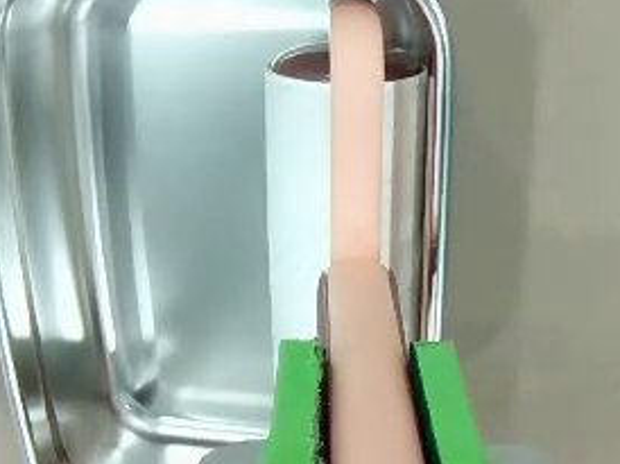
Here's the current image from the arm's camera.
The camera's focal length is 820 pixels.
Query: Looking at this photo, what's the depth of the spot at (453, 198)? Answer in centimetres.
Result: The camera is 25.2 cm from the spot at (453, 198).
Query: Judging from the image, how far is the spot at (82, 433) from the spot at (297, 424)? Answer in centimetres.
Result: roughly 17.0 cm
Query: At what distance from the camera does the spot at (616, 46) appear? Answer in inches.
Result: Looks like 8.9 in.
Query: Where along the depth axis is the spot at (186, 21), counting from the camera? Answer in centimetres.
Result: It's roughly 24.4 cm from the lens.
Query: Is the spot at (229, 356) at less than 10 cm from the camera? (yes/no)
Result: no
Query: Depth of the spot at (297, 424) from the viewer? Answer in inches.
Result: 4.9 in from the camera.
